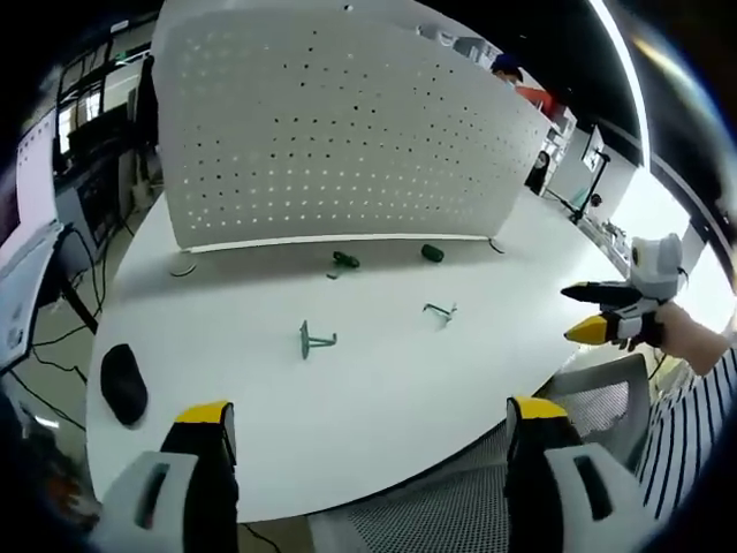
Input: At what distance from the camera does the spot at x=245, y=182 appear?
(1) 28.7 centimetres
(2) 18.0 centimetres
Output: 1
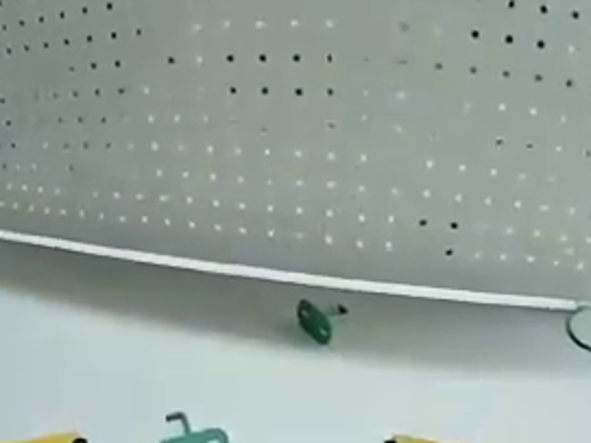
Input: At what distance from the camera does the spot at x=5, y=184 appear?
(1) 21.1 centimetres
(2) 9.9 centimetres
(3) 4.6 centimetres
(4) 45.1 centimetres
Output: 4
